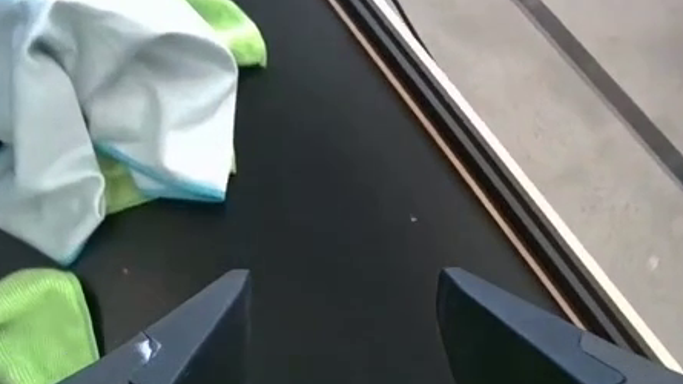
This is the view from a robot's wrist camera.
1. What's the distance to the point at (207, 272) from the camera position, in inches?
13.7 in
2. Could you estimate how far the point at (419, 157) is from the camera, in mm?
411 mm
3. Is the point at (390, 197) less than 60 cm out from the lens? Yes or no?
yes
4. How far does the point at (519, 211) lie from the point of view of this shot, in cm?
38.7 cm
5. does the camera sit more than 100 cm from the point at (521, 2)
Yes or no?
yes
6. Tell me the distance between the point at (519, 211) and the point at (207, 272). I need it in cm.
23.6 cm
